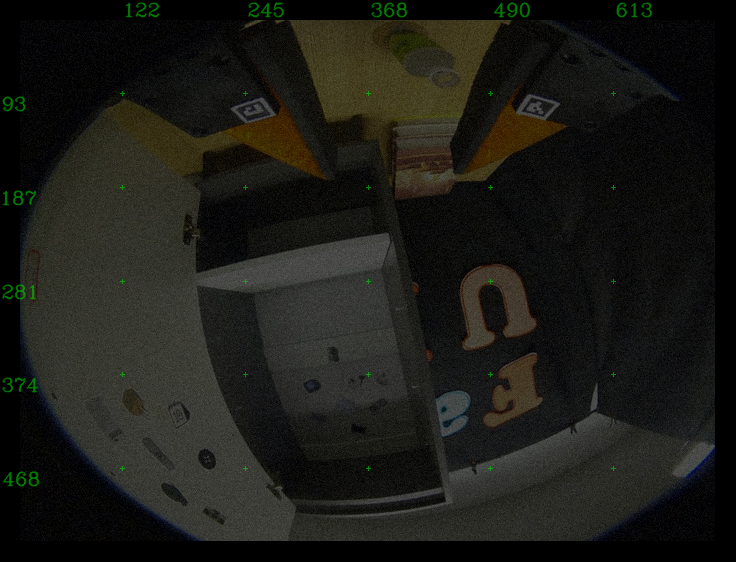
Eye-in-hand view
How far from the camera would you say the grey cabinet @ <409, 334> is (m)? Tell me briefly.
Roughly 0.358 m.

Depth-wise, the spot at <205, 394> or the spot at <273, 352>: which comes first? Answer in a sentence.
The spot at <205, 394> is closest.

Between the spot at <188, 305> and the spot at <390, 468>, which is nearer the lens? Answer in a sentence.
It's the spot at <188, 305>.

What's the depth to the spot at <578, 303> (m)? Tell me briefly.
Depth: 0.722 m.

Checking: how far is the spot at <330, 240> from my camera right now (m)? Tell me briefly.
Approximately 0.611 m.

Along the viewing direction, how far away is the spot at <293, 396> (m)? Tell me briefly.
Maybe 0.598 m.

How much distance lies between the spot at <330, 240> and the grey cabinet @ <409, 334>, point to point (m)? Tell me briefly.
Straight line: 0.360 m.

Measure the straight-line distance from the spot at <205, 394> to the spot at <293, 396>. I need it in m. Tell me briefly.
Roughly 0.339 m.

